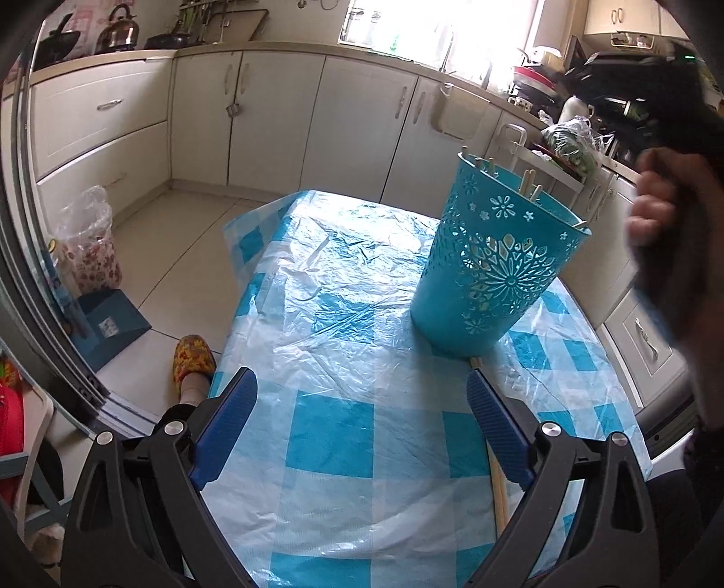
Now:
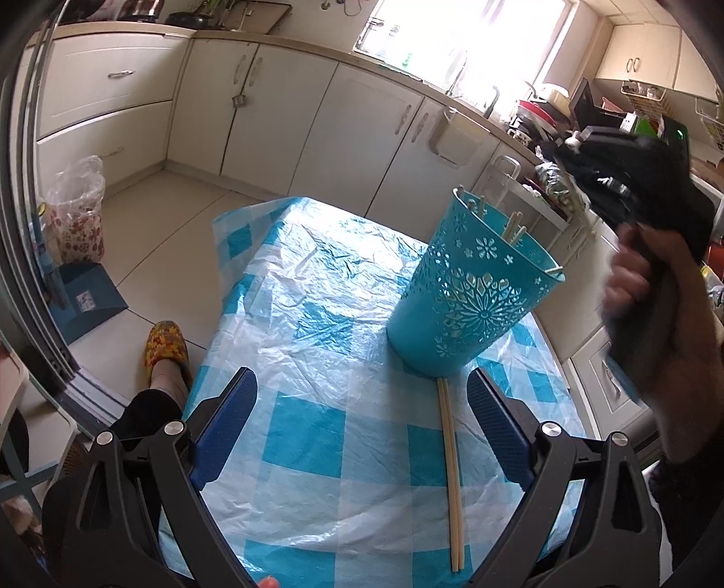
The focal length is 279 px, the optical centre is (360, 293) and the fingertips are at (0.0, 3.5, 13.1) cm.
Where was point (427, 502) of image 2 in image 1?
[470, 494]
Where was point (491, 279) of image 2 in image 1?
[513, 241]
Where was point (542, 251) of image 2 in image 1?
[563, 209]
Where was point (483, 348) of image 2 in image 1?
[514, 319]
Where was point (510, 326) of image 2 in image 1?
[540, 291]
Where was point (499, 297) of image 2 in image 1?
[524, 260]
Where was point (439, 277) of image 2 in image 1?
[457, 246]
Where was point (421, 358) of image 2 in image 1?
[450, 338]
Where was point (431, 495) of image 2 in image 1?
[474, 486]
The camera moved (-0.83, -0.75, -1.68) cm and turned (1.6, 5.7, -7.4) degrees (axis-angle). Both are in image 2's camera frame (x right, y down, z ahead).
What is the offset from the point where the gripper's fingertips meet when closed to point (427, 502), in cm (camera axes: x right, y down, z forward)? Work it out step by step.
Match in image 1: (470, 494)
Lens distortion: too large to triangulate
Depth by eye ≈ 16.3 cm
Right of the camera ≈ 5.1 cm
Down from the camera ≈ 15.8 cm
From the fingertips = (right, down, depth) - fingertips = (5.1, 15.8, 16.3) - (0.0, 3.5, 13.1) = (5.1, 12.3, 3.2) cm
Between the fingers? no
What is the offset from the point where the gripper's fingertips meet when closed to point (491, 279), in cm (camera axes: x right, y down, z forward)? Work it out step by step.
Match in image 1: (513, 241)
Lens distortion: too large to triangulate
Depth by eye ≈ 18.8 cm
Right of the camera ≈ 9.6 cm
Down from the camera ≈ -1.0 cm
From the fingertips = (right, down, depth) - fingertips = (9.6, -1.0, 18.8) - (0.0, 3.5, 13.1) = (9.6, -4.5, 5.7) cm
Between the fingers? no
